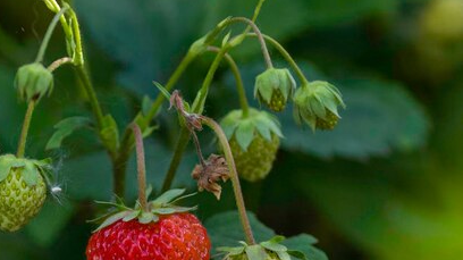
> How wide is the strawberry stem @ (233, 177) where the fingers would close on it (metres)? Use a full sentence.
A gripper closing on the strawberry stem @ (233, 177) needs an opening of about 0.002 m.
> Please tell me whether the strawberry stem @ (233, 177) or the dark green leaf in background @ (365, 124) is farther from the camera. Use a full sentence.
When the strawberry stem @ (233, 177) and the dark green leaf in background @ (365, 124) are compared by camera distance, the farther is the dark green leaf in background.
